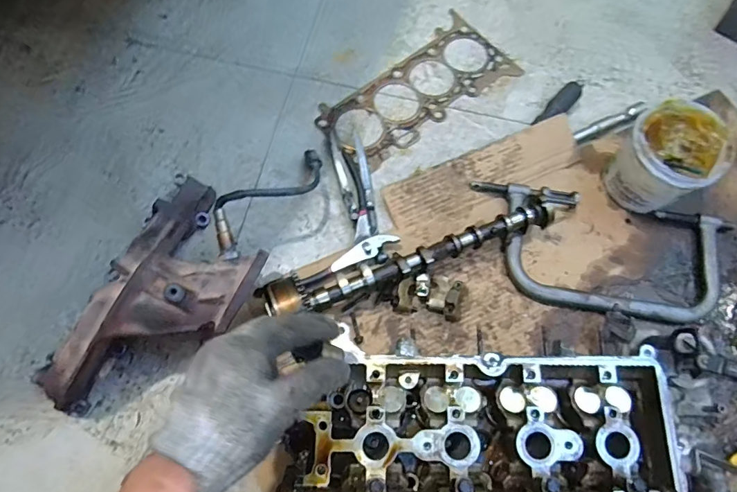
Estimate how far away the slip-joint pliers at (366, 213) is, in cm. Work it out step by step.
Edge pixels: (358, 136), (333, 271)
Real size across the line of sight ≈ 19.2 cm
Size in pixels = √((358 − 333)² + (271 − 136)²) = 137 px
Focal length ≈ 440 px
Depth = focal length × real size / size in pixels = 440 × 19.2 / 137 = 61.7 cm
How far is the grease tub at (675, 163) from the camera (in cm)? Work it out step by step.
Edge pixels: (603, 185), (725, 123)
Real size across the line of sight ≈ 18.8 cm
Size in pixels = √((725 − 603)² + (185 − 123)²) = 137 px
Depth = focal length × real size / size in pixels = 440 × 18.8 / 137 = 60.4 cm
